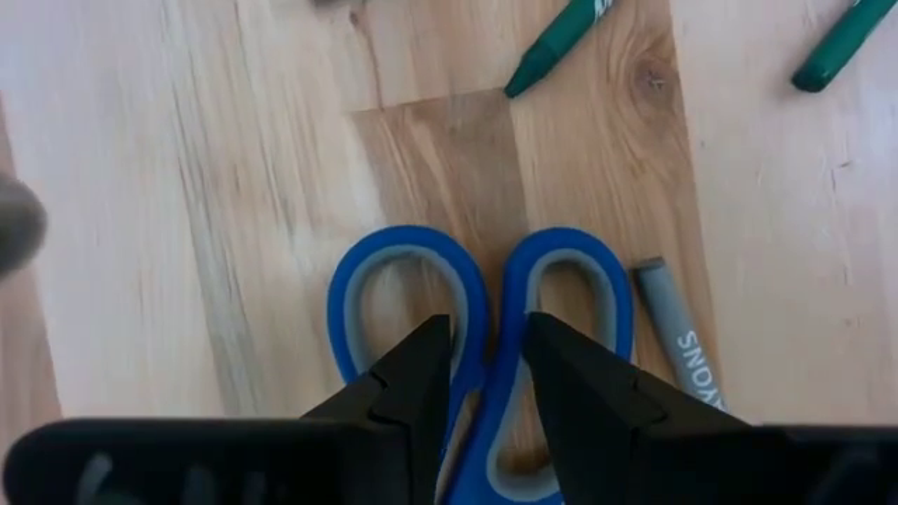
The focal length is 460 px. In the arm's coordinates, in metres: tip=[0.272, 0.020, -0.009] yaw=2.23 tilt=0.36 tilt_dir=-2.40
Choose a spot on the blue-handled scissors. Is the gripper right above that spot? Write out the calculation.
Blue-handled scissors: at (477, 296)
Spot straight below the gripper: (494, 336)
Error right in the image ~ -0.005 m
Error up in the image ~ 0.010 m
Image right, in the arm's axes = (cos(yaw), sin(yaw)) = (cos(2.23), sin(2.23)) = (-0.612, 0.790)
Image up, in the arm's axes = (-sin(yaw), cos(yaw)) = (-0.790, -0.612)
Move = error right * image right + error up * image up = -0.005 * (-0.612, 0.790) + 0.010 * (-0.790, -0.612) = (-0.005, -0.010) m
Goal = tip + move = (0.272, 0.020) + (-0.005, -0.010) = (0.267, 0.010) m
Distance to move = sqrt((-0.005)**2 + (-0.010)**2) = 0.011 m
Lined up (within 0.02 m)? 0.011 < 0.02, so yes
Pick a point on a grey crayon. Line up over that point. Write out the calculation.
Grey crayon: at (674, 352)
Spot straight below the gripper: (494, 336)
Error right in the image ~ 0.044 m
Error up in the image ~ -0.004 m
Image right, in the arm's axes = (cos(yaw), sin(yaw)) = (cos(2.23), sin(2.23)) = (-0.612, 0.790)
Image up, in the arm's axes = (-sin(yaw), cos(yaw)) = (-0.790, -0.612)
Move = error right * image right + error up * image up = 0.044 * (-0.612, 0.790) + (-0.004) * (-0.790, -0.612) = (-0.024, 0.037) m
Goal = tip + move = (0.272, 0.020) + (-0.024, 0.037) = (0.248, 0.057) m
Distance to move = sqrt((-0.024)**2 + 0.037**2) = 0.044 m
Lined up before moving (within 0.02 m)? 0.044 >= 0.02, so no
